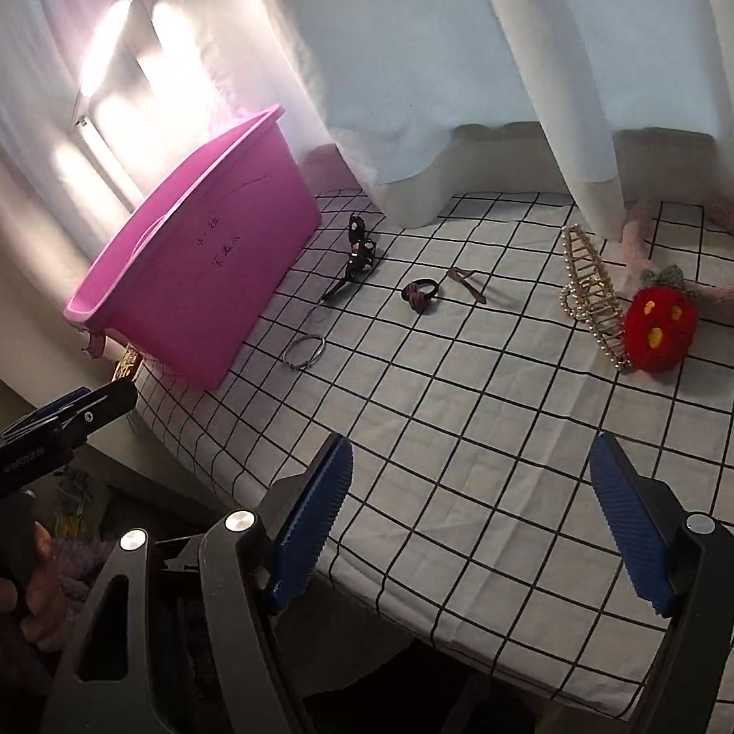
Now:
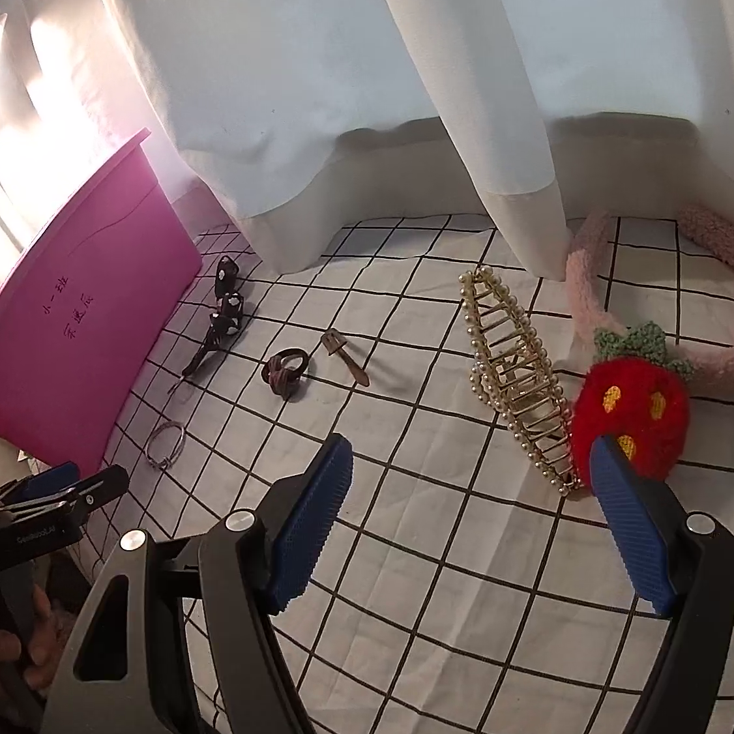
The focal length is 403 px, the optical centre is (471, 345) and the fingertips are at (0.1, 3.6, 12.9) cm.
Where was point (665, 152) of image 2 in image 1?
[695, 158]
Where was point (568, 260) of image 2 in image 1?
[624, 228]
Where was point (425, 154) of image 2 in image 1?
[524, 147]
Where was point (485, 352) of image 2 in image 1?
[575, 275]
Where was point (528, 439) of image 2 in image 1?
[598, 333]
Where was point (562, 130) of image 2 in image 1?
[624, 138]
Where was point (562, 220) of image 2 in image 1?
[621, 201]
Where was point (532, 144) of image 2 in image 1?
[602, 146]
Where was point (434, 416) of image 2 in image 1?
[534, 322]
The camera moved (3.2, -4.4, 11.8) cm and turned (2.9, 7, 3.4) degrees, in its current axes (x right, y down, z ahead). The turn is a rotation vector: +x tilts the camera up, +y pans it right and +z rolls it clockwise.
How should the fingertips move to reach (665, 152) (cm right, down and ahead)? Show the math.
Match in image 1: (695, 158)
Lens distortion: too large to triangulate
Estimated depth ≈ 23.5 cm
Right of the camera ≈ 13.7 cm
Down from the camera ≈ -13.6 cm
Offset = (right, down, depth) - fingertips = (13.7, -13.6, 23.5) - (0.1, 3.6, 12.9) = (13.6, -17.2, 10.6) cm
Between the fingers? no
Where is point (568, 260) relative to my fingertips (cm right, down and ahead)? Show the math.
Match in image 1: (624, 228)
Lens distortion: too large to triangulate
Estimated depth ≈ 24.2 cm
Right of the camera ≈ 6.0 cm
Down from the camera ≈ -5.3 cm
Offset = (right, down, depth) - fingertips = (6.0, -5.3, 24.2) - (0.1, 3.6, 12.9) = (5.9, -8.9, 11.3) cm
Between the fingers? no
